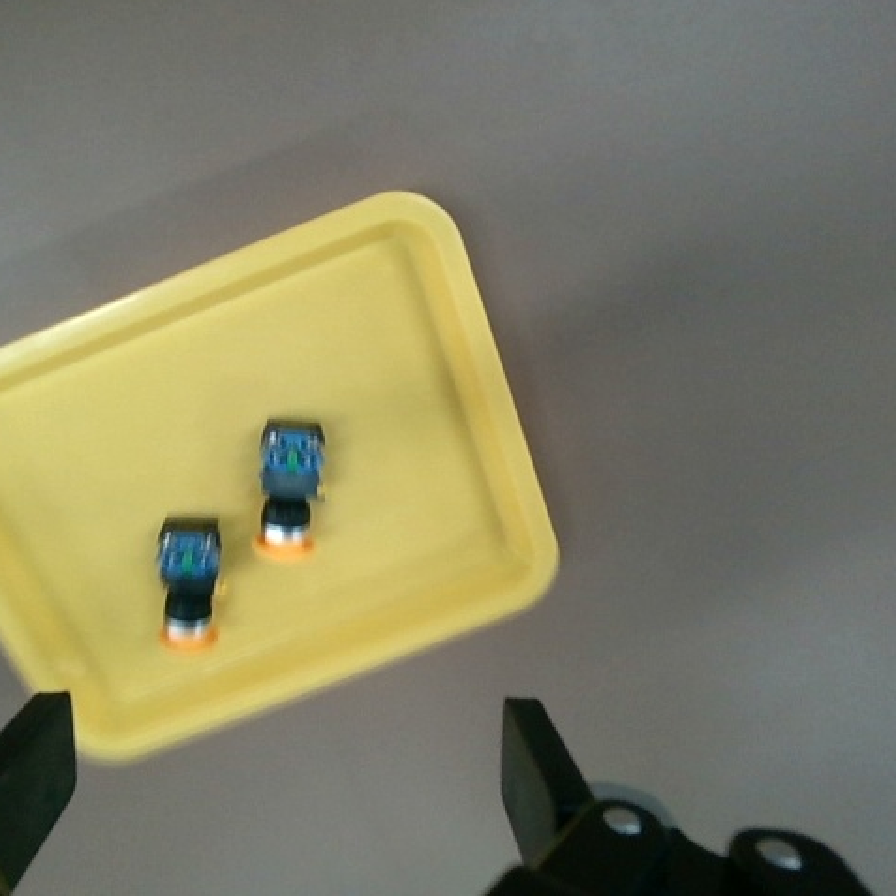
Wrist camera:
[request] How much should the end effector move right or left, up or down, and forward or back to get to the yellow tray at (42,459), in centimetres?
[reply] left by 16.6 cm / up by 2.2 cm / forward by 27.1 cm
